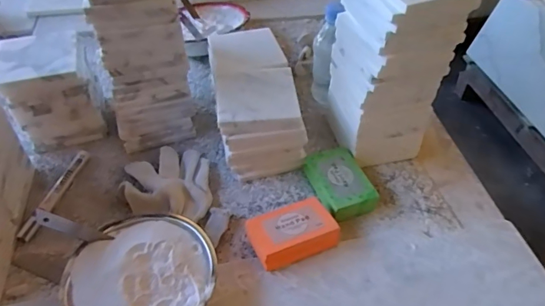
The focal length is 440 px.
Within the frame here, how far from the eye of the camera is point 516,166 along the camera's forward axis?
1.773 meters

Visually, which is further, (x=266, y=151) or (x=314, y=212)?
(x=266, y=151)

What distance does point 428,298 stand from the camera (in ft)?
1.536

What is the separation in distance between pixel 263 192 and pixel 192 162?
0.108 m

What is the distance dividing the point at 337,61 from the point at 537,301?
35.6cm

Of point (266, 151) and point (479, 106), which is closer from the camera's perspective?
point (266, 151)

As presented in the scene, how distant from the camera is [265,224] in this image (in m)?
0.504

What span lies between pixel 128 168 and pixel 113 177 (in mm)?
31

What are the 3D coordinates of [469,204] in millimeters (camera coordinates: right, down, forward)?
(259, 68, 574)

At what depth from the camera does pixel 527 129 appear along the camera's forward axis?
1654mm

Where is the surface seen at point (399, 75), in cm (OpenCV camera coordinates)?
(14.2, -8.7, 48.6)

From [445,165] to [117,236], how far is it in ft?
1.462

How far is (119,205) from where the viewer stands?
56.2cm

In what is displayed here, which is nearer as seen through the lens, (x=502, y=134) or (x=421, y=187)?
(x=421, y=187)

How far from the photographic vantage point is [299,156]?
0.590 metres

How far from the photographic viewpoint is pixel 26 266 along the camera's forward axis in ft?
1.666

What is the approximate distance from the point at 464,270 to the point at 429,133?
0.788 feet

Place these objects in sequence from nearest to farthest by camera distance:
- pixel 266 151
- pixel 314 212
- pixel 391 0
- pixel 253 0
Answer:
pixel 391 0 < pixel 314 212 < pixel 266 151 < pixel 253 0

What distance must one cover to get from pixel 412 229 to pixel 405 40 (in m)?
0.231

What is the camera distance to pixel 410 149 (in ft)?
1.996

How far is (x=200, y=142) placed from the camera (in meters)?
0.637

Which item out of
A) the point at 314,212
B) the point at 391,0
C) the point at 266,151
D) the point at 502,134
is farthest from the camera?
the point at 502,134

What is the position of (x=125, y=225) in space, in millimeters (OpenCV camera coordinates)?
(-162, 79, 481)
